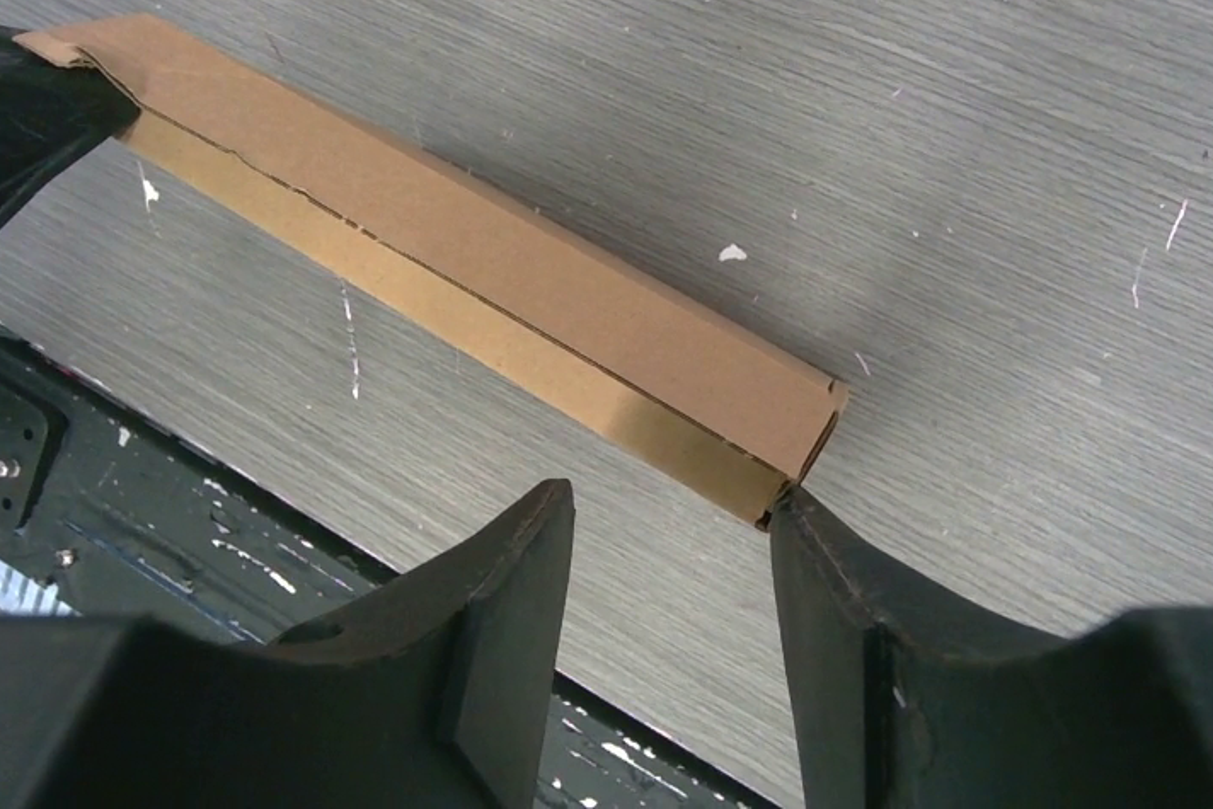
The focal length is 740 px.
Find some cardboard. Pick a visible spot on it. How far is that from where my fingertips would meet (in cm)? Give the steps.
Where the fingertips would meet: pixel (666, 499), depth ≈ 14.9 cm
Cardboard: pixel (632, 358), depth ≈ 15.9 cm
Forward = object depth − fingertip depth = 15.9 − 14.9 = 1.0 cm
Right of the fingertips ≈ -0.7 cm
Down from the fingertips ≈ -2.9 cm
Distance = √(forward² + right² + down²) = √(1.0² + (-0.7)² + (-2.9)²) = 3.1 cm
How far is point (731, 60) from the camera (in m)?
0.278
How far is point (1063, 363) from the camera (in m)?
0.262
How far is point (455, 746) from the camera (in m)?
0.074
